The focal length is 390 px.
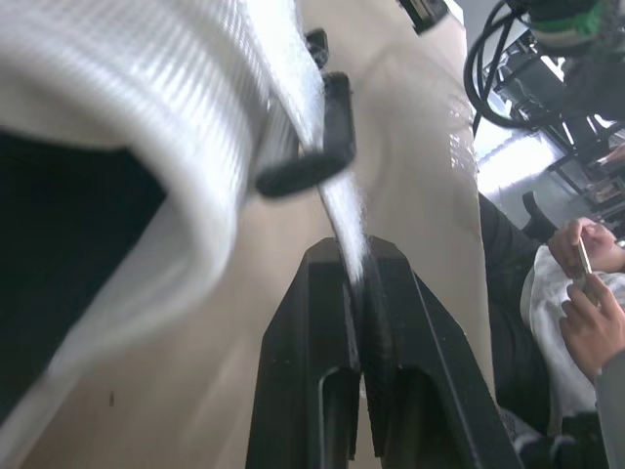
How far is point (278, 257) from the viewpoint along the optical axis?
0.129m

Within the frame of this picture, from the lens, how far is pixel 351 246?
2.89 inches

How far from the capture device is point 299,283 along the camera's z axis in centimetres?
7.2

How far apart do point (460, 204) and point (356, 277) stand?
7.36 inches

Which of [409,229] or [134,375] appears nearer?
[134,375]

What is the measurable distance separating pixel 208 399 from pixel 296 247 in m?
0.059

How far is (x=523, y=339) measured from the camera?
2.545 feet

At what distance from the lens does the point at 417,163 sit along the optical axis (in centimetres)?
23.5

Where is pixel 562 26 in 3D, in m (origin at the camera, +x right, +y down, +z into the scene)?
(0.150, -0.124, 0.232)

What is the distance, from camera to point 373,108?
241mm

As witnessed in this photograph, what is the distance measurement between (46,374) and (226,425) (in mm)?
40

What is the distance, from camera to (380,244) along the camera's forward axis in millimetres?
81

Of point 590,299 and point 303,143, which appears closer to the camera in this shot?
point 303,143

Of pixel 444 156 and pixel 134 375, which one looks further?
pixel 444 156

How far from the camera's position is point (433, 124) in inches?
11.29

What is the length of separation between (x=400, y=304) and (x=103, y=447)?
0.209ft

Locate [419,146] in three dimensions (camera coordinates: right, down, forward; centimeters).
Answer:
(6.8, -5.6, 25.2)
